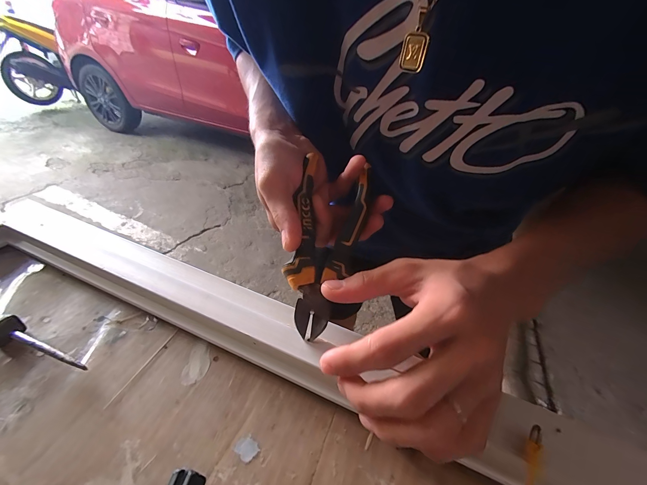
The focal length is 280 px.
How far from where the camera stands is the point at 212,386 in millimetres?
186

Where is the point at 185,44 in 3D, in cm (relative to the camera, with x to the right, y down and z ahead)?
(-99.7, -143.1, 203.5)

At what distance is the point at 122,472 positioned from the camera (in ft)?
0.490

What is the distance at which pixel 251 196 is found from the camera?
6.779 feet

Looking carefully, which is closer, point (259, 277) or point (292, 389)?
point (292, 389)

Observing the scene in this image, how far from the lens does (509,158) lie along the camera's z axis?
8.51 inches

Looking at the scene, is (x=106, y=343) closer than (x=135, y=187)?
Yes

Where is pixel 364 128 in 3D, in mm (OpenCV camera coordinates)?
(36, -100, 248)

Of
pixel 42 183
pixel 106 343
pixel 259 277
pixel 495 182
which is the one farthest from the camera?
pixel 42 183

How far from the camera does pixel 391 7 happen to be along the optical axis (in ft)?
0.566

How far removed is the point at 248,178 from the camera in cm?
231.9

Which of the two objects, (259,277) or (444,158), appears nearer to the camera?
(444,158)

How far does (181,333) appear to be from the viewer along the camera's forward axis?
0.701 feet

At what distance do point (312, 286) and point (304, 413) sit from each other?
0.079m

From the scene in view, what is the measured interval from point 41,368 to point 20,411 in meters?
0.027

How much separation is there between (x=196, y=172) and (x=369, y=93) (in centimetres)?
232.6

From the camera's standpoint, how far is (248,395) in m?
0.183

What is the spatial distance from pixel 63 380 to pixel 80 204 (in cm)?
210.1

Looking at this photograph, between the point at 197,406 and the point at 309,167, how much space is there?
19.0 centimetres

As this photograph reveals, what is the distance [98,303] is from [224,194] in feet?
6.331

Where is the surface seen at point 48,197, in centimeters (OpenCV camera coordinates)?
(-177.9, -29.1, 182.3)

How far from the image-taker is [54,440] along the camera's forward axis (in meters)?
0.160

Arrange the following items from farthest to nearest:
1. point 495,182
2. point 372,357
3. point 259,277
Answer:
point 259,277
point 495,182
point 372,357
